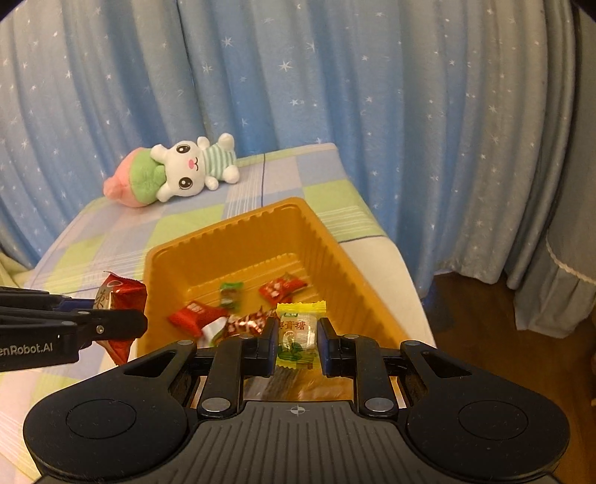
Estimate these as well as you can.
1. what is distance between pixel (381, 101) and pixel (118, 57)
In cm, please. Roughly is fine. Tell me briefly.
The 3D distance between pixel (381, 101) and pixel (118, 57) comes to 79 cm.
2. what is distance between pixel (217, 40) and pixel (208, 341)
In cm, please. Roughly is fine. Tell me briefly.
The 3D distance between pixel (217, 40) and pixel (208, 341) comes to 72 cm.
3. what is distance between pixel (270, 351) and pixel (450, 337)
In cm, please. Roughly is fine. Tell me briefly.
The 3D distance between pixel (270, 351) and pixel (450, 337) comes to 111 cm.
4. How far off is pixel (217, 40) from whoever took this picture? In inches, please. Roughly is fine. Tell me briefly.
Pixel (217, 40) sits 21 in from the camera.
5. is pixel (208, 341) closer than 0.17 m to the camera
no
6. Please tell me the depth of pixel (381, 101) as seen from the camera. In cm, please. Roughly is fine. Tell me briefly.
The distance from the camera to pixel (381, 101) is 69 cm.
